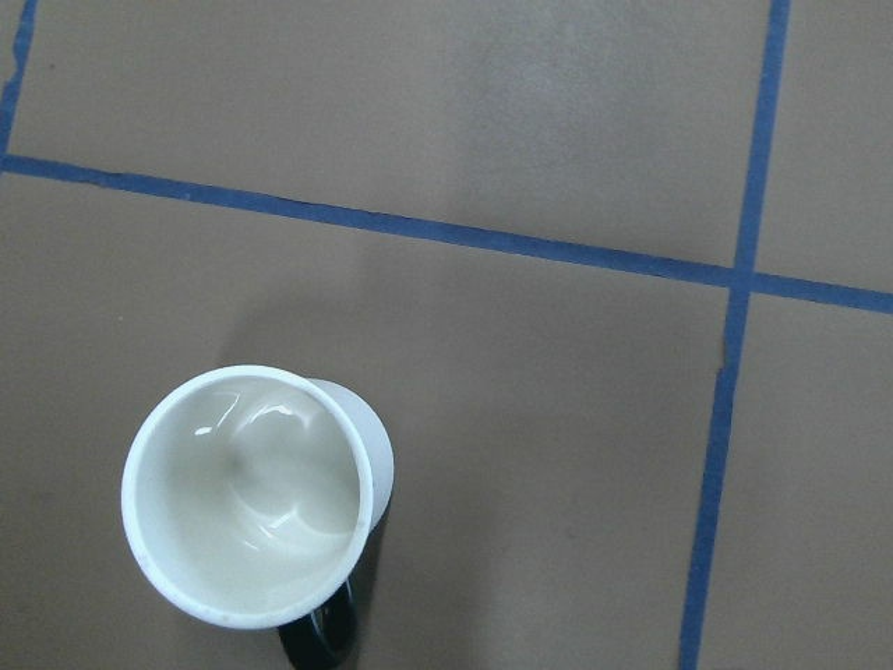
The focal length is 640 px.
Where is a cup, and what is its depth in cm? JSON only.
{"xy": [258, 480], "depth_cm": 32.4}
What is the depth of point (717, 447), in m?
0.314
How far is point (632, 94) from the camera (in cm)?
33.0
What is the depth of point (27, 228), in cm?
34.6
